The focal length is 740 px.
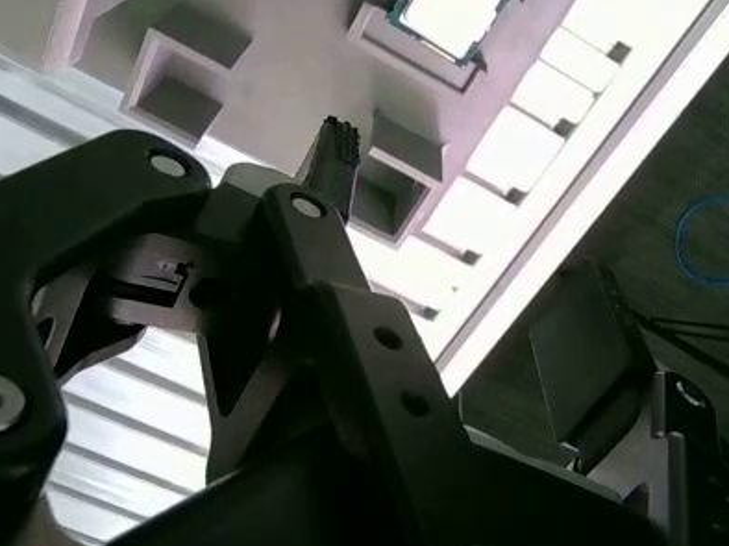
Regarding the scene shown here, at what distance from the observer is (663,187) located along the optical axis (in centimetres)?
124.8

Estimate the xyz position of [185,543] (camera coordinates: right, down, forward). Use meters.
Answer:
(-0.015, 0.024, 0.065)

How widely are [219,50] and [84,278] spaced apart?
0.216m

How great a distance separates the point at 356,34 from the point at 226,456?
0.228 metres

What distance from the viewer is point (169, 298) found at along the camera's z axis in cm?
11.0

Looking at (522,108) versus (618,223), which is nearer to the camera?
(522,108)

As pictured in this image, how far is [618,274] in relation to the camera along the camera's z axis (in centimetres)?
135.4

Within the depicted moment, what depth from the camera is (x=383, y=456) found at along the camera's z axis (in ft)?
0.243

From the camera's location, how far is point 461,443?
0.080 meters

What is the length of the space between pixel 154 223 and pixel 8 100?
0.285 m

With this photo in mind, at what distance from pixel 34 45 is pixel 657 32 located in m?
0.244

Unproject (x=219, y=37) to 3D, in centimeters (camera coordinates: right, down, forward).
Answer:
(-5.9, -9.6, 30.2)

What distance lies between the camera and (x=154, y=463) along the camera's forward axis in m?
0.464

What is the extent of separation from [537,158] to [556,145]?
1.0cm

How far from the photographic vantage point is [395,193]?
0.340m

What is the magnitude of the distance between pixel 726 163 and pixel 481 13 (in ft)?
3.598

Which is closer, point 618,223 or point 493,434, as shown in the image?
point 618,223

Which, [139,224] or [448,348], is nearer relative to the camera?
[139,224]

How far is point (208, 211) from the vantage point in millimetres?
111

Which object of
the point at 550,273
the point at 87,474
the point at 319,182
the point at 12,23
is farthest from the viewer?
the point at 87,474

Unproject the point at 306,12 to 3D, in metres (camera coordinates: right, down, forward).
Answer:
(-0.024, -0.107, 0.303)

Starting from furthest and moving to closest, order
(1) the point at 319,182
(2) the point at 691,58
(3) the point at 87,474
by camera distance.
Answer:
(3) the point at 87,474 → (2) the point at 691,58 → (1) the point at 319,182

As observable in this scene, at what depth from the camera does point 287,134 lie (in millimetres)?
334
